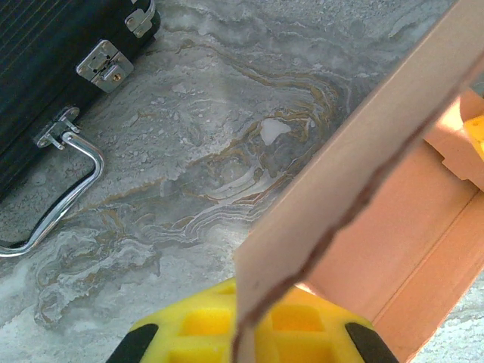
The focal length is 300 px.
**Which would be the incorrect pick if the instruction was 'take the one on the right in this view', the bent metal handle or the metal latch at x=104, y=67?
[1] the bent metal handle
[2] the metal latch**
1

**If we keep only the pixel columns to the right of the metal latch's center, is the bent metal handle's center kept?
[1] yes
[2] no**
2

